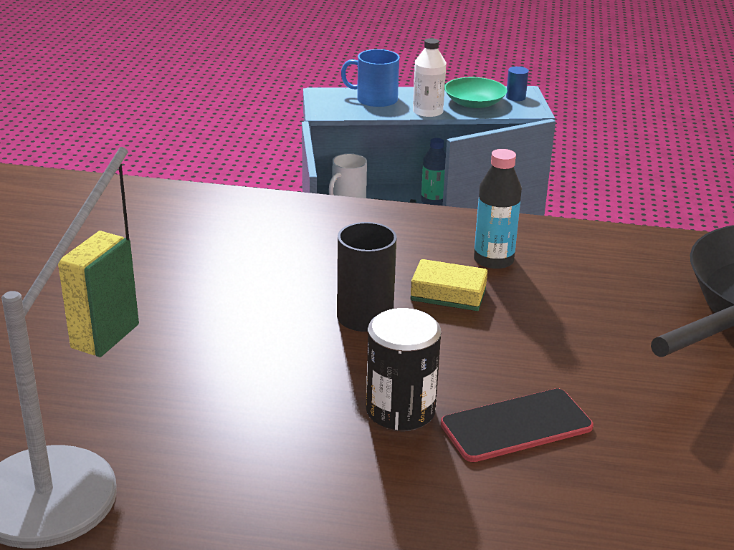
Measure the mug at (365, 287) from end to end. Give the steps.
Physical size ≈ 12.8 cm
Edge pixels: (365, 331), (367, 222)
Size in the image = √((367 − 365)² + (331 − 222)²) = 109 px
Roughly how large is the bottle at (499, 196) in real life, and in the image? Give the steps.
Physical size ≈ 15.7 cm
Edge pixels: (492, 268), (504, 149)
Size in the image = √((504 − 492)² + (268 − 149)²) = 120 px
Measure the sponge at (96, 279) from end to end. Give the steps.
Physical size ≈ 11.6 cm
Edge pixels: (92, 236), (105, 353)
Size in the image = √((105 − 92)² + (353 − 236)²) = 118 px
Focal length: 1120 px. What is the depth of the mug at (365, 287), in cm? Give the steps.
Distance = focal length × physical size ÷ size in the image = 1120 × 12.8 ÷ 109 = 131.5 cm
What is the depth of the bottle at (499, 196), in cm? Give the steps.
Distance = focal length × physical size ÷ size in the image = 1120 × 15.7 ÷ 120 = 146.5 cm
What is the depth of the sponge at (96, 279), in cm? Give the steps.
Distance = focal length × physical size ÷ size in the image = 1120 × 11.6 ÷ 118 = 110.1 cm
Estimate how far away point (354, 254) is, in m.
1.271
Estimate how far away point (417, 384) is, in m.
1.135
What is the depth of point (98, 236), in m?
1.099
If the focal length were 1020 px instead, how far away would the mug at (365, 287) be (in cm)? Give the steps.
Distance = focal length × physical size ÷ size in the image = 1020 × 12.8 ÷ 109 = 119.8 cm
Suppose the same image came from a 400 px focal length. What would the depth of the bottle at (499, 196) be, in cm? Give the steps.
Distance = focal length × physical size ÷ size in the image = 400 × 15.7 ÷ 120 = 52.3 cm
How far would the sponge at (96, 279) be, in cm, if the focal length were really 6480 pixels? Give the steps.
Distance = focal length × physical size ÷ size in the image = 6480 × 11.6 ÷ 118 = 637.0 cm
